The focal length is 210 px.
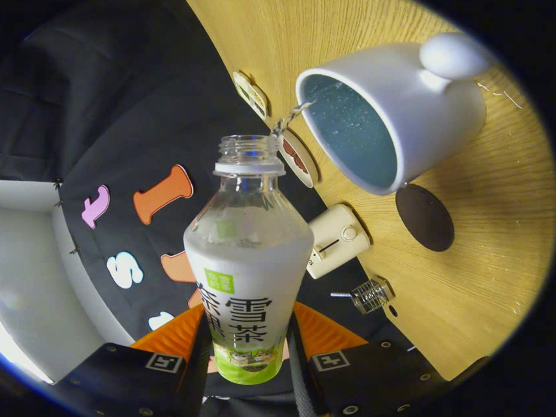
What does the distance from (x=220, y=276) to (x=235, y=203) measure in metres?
0.03

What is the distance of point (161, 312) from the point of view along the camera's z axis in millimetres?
708

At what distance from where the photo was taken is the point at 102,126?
2.460 feet

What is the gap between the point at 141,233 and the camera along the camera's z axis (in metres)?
0.72

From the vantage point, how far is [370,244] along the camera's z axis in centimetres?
43.5

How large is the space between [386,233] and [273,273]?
0.34 meters

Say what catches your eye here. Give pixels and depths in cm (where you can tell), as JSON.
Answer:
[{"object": "light wooden table", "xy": [478, 284]}, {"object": "clear plastic bottle", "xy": [248, 258]}, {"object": "dark brown round coaster", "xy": [425, 217]}, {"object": "small metal spring-like clip", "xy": [372, 294], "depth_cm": 47.0}, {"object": "white ceramic cup", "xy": [413, 124]}]

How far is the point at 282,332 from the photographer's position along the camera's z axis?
0.10 meters

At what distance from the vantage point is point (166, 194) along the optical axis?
705 millimetres

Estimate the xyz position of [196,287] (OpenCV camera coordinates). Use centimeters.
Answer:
(-28.6, 32.9, 68.4)

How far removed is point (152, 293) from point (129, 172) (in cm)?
60.0

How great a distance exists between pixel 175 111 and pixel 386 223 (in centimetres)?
84.8

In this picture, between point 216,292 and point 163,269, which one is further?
point 163,269

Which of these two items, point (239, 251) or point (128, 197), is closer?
point (239, 251)

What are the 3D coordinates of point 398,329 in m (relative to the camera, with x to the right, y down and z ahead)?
(0.523, 0.555, 0.633)

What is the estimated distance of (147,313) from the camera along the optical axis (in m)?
0.72

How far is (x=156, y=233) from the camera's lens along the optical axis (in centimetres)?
70.8

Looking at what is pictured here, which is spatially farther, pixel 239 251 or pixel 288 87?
pixel 288 87
